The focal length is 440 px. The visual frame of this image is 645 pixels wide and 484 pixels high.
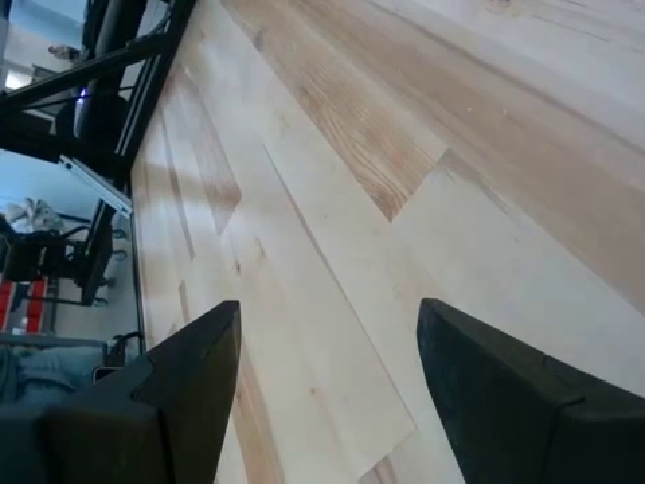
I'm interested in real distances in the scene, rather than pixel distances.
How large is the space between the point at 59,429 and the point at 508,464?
0.217 feet

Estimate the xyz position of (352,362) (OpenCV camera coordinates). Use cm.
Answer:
(1.4, 5.7, 20.9)

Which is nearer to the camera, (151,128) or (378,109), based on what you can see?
(378,109)

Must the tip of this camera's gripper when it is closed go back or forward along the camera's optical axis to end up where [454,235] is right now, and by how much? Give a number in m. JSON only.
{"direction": "forward", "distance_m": 0.068}

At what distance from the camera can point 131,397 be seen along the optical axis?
5.8 centimetres

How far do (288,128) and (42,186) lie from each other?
11.398 ft

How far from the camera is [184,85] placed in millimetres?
555

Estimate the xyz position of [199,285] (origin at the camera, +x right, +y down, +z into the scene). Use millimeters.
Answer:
(-111, 39, 381)

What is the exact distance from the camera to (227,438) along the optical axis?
0.944ft

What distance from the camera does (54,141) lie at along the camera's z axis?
67.4cm

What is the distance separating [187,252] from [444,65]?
0.307 m

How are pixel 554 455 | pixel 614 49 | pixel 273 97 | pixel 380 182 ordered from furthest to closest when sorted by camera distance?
pixel 273 97 > pixel 380 182 > pixel 614 49 > pixel 554 455

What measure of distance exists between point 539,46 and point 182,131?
17.34 inches

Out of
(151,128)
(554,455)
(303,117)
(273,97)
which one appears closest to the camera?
(554,455)

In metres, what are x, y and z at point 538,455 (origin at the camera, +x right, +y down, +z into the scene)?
(0.030, 0.030, 0.064)

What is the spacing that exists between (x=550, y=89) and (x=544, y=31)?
2.4 centimetres

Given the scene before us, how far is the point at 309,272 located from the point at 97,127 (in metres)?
0.932

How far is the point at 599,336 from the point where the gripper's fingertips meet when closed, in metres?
0.082

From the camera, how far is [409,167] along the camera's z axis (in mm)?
205

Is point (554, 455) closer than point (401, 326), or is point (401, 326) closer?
point (554, 455)

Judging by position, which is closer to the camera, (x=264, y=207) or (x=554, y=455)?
(x=554, y=455)

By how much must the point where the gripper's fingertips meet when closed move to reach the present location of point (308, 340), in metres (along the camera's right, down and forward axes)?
(-0.009, 0.035, 0.130)

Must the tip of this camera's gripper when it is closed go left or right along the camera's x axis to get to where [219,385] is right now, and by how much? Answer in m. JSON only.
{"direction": "left", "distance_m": 0.021}

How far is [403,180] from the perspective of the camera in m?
0.206

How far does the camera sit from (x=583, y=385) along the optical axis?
6.6 cm

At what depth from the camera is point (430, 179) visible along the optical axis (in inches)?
7.60

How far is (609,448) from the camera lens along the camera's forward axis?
0.171 ft
